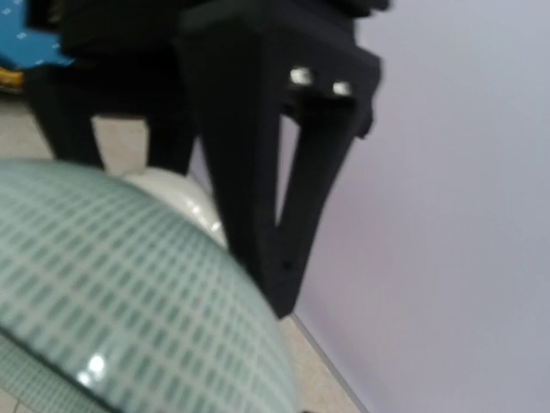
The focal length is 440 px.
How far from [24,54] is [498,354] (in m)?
0.655

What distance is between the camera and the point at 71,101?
121mm

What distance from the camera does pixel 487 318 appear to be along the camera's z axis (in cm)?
50.5

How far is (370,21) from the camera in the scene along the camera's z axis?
20.02 inches

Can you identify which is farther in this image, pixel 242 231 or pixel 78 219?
pixel 242 231

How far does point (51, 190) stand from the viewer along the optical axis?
0.073m

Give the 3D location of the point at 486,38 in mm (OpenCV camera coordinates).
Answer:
(250, -195, 458)

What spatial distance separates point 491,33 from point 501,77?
0.175 ft

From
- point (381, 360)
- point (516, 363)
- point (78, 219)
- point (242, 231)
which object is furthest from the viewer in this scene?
point (381, 360)

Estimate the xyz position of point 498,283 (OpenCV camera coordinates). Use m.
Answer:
(0.278, 0.093, 0.494)

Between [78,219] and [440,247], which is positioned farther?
[440,247]

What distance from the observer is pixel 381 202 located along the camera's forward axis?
54.1cm

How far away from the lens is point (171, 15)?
0.281 ft

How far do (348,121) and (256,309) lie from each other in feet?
0.194

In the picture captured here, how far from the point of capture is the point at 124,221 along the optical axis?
75 mm

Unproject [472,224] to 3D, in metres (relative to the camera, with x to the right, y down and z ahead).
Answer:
(0.242, 0.022, 0.499)

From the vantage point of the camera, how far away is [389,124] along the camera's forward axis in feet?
1.712

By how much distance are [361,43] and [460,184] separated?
210mm

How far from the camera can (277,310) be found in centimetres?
11.2

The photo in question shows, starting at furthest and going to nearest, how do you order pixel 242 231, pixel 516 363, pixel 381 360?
pixel 381 360 → pixel 516 363 → pixel 242 231

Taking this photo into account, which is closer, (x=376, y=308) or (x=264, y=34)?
(x=264, y=34)

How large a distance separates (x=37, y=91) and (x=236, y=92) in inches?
2.82

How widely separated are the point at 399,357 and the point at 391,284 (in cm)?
10.5
